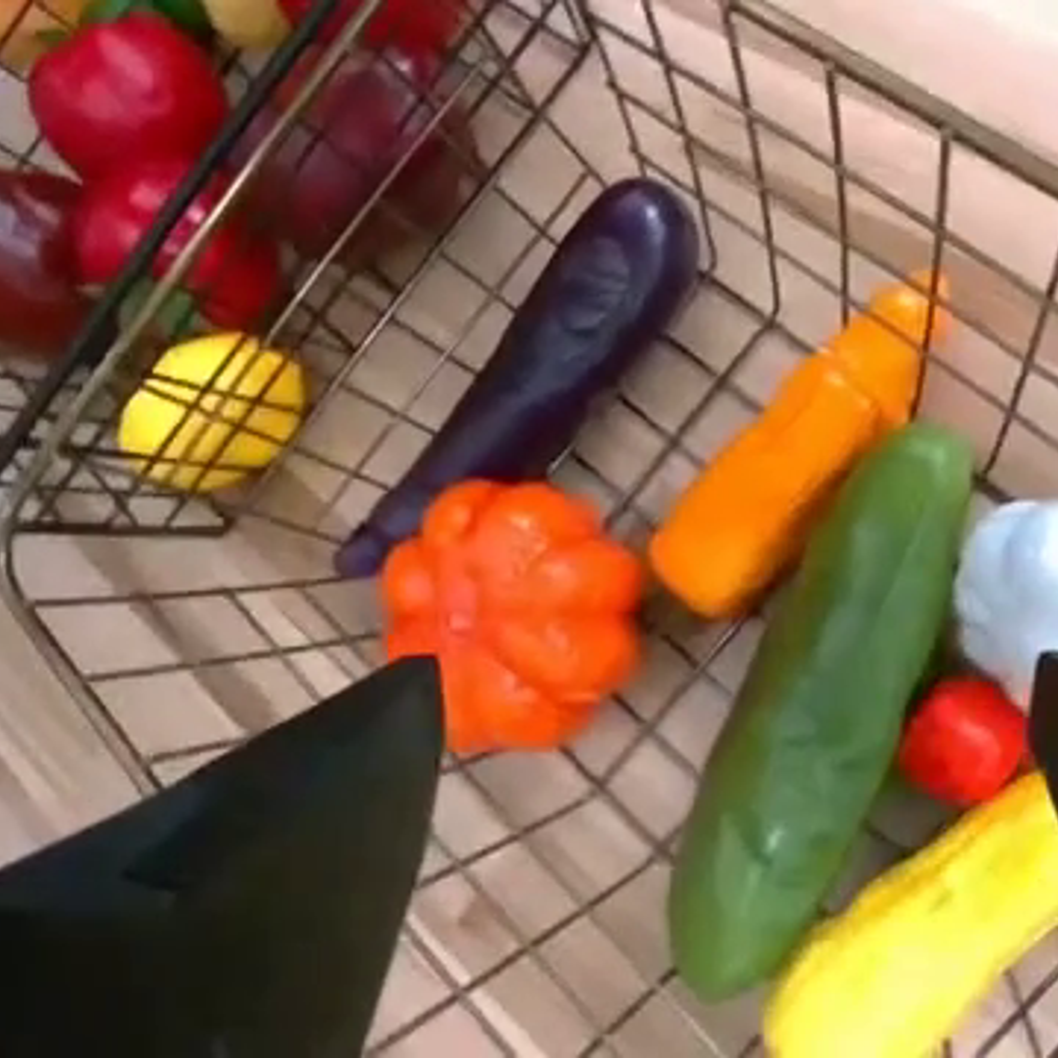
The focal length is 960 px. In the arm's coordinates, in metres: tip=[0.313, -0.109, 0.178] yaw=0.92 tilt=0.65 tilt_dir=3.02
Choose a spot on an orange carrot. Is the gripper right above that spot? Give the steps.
Orange carrot: at (809, 442)
Where the gripper would land: (914, 709)
Error right in the picture ~ -0.025 m
Error up in the picture ~ 0.076 m
Picture right, in the arm's axes = (cos(yaw), sin(yaw)) = (cos(0.92), sin(0.92)) = (0.606, 0.796)
Picture up, in the arm's axes = (-sin(yaw), cos(yaw)) = (-0.796, 0.606)
Move = error right * picture right + error up * picture up = -0.025 * (0.606, 0.796) + 0.076 * (-0.796, 0.606) = (-0.076, 0.026) m
Goal = tip + move = (0.313, -0.109) + (-0.076, 0.026) = (0.237, -0.083) m
Length of the move = sqrt((-0.076)**2 + 0.026**2) = 0.080 m
Lined up (within 0.02 m)? 0.080 >= 0.02, so no
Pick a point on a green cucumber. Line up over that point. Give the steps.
Green cucumber: at (824, 706)
Where the gripper would land: (914, 709)
Error right in the picture ~ -0.022 m
Error up in the picture ~ 0.001 m
Picture right, in the arm's axes = (cos(yaw), sin(yaw)) = (cos(0.92), sin(0.92)) = (0.606, 0.796)
Picture up, in the arm's axes = (-sin(yaw), cos(yaw)) = (-0.796, 0.606)
Move = error right * picture right + error up * picture up = -0.022 * (0.606, 0.796) + 0.001 * (-0.796, 0.606) = (-0.014, -0.017) m
Goal = tip + move = (0.313, -0.109) + (-0.014, -0.017) = (0.299, -0.126) m
Length of the move = sqrt((-0.014)**2 + (-0.017)**2) = 0.022 m
Already lined up (within 0.02 m)? 0.022 >= 0.02, so no
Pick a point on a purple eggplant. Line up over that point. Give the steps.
Purple eggplant: at (559, 351)
Where the gripper would land: (914, 709)
Error right in the picture ~ -0.102 m
Error up in the picture ~ 0.111 m
Picture right, in the arm's axes = (cos(yaw), sin(yaw)) = (cos(0.92), sin(0.92)) = (0.606, 0.796)
Picture up, in the arm's axes = (-sin(yaw), cos(yaw)) = (-0.796, 0.606)
Move = error right * picture right + error up * picture up = -0.102 * (0.606, 0.796) + 0.111 * (-0.796, 0.606) = (-0.150, -0.014) m
Goal = tip + move = (0.313, -0.109) + (-0.150, -0.014) = (0.163, -0.123) m
Length of the move = sqrt((-0.150)**2 + (-0.014)**2) = 0.151 m
Already lined up (within 0.02 m)? 0.151 >= 0.02, so no
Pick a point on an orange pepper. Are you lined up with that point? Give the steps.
Orange pepper: at (506, 612)
Where the gripper would land: (914, 709)
Error right in the picture ~ -0.104 m
Error up in the picture ~ 0.026 m
Picture right, in the arm's axes = (cos(yaw), sin(yaw)) = (cos(0.92), sin(0.92)) = (0.606, 0.796)
Picture up, in the arm's axes = (-sin(yaw), cos(yaw)) = (-0.796, 0.606)
Move = error right * picture right + error up * picture up = -0.104 * (0.606, 0.796) + 0.026 * (-0.796, 0.606) = (-0.084, -0.067) m
Goal = tip + move = (0.313, -0.109) + (-0.084, -0.067) = (0.229, -0.176) m
Length of the move = sqrt((-0.084)**2 + (-0.067)**2) = 0.107 m
Lined up (within 0.02 m)? 0.107 >= 0.02, so no
